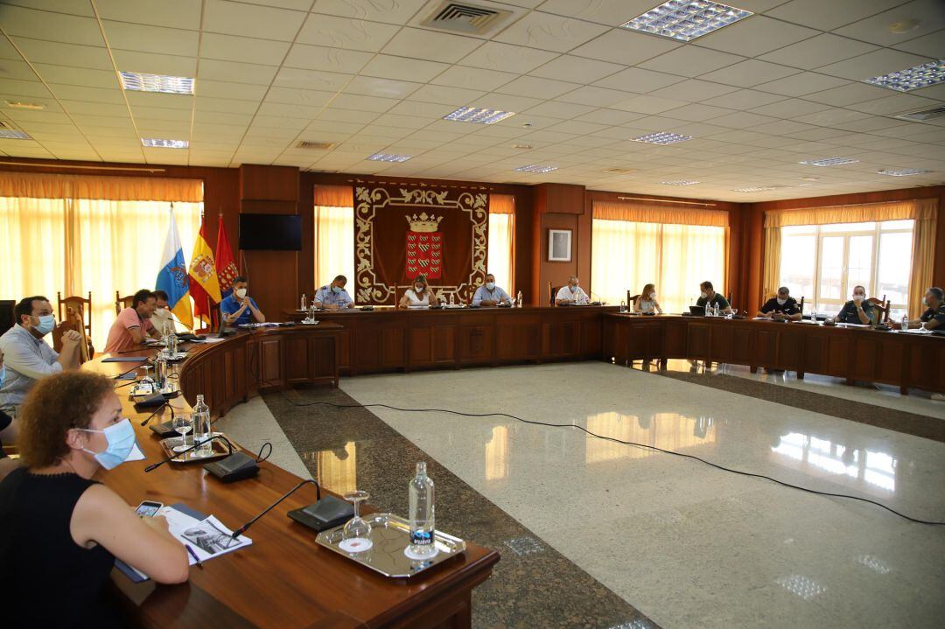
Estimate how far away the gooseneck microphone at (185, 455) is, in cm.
234.6
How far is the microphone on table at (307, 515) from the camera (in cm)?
179.4
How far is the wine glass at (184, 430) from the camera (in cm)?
257.0
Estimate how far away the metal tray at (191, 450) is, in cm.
241.8
